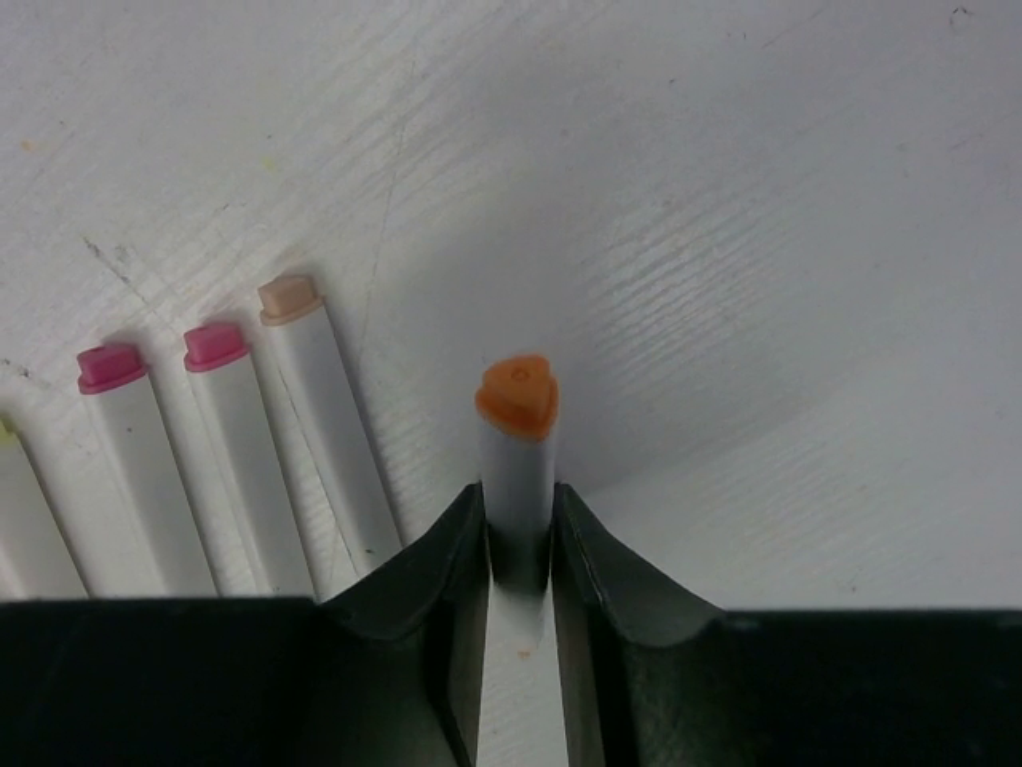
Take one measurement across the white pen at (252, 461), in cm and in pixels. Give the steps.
Real span ≈ 1.2 cm
Edges: (221, 472), (275, 454)
Apparent span = √((275 - 221)² + (472 - 454)²) = 57 px
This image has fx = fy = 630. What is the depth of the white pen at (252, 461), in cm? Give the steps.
Depth = focal length · real span / apparent span = 630 · 1.2 / 57 = 13.3 cm
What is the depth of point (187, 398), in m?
0.143
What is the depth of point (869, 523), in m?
0.162
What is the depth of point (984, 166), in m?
0.126
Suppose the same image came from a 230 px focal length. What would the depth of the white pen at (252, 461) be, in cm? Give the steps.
Depth = focal length · real span / apparent span = 230 · 1.2 / 57 = 4.8 cm
